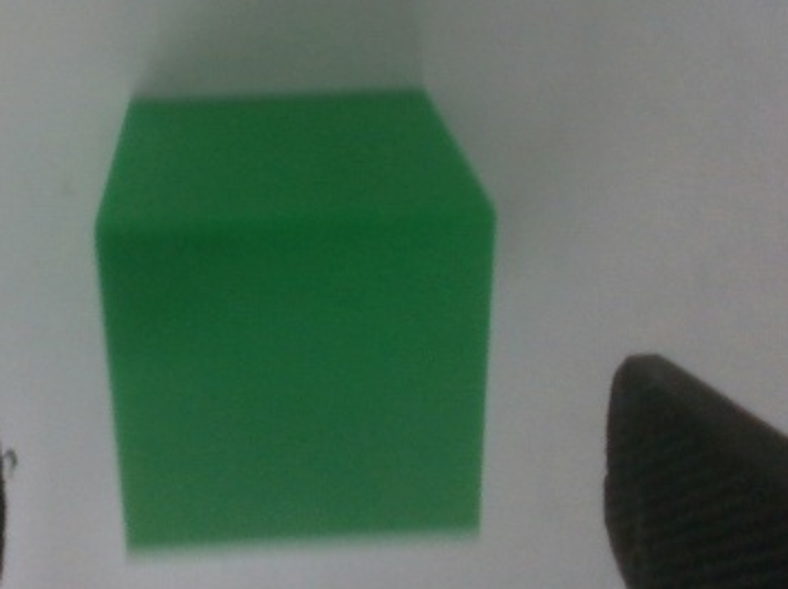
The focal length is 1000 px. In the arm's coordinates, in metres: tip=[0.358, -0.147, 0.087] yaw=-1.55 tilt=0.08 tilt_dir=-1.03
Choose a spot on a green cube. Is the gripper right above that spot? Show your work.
Green cube: at (299, 320)
Where the gripper would land: (316, 422)
Offset right in the picture ≈ -0.002 m
Offset up in the picture ≈ 0.014 m
Picture right, in the arm's axes = (cos(yaw), sin(yaw)) = (cos(-1.55), sin(-1.55)) = (0.021, -1.000)
Picture up, in the arm's axes = (-sin(yaw), cos(yaw)) = (1.000, 0.021)
Move = offset right · picture right + offset up · picture up = -0.002 · (0.021, -1.000) + 0.014 · (1.000, 0.021) = (0.014, 0.002) m
New position = tip + move = (0.358, -0.147) + (0.014, 0.002) = (0.372, -0.145) m
Distance to move = √(0.014² + 0.002²) = 0.014 m
Lined up (within 0.02 m)? 0.014 < 0.02, so yes
